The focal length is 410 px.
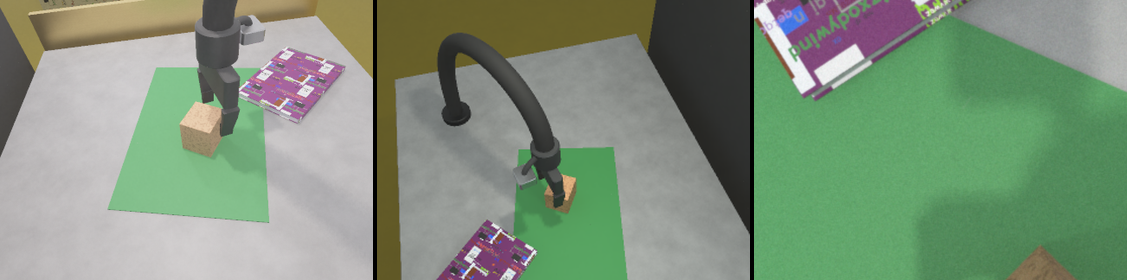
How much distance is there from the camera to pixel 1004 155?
0.20 m

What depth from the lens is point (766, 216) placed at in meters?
0.21

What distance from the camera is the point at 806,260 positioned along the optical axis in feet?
0.70

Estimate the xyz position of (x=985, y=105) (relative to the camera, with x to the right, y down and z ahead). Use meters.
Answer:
(0.022, -0.017, 0.201)

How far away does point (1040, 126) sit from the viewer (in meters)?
0.20

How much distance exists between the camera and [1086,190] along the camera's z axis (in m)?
0.19

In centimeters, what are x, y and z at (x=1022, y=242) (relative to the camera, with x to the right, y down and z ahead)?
(4.0, 5.0, 19.8)

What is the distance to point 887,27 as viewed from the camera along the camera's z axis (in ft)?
0.64

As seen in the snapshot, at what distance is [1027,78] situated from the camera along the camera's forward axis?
0.20 m

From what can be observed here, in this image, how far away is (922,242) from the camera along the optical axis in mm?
204

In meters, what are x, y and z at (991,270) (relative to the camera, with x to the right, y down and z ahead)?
(0.025, 0.064, 0.200)

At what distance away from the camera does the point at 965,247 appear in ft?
0.66
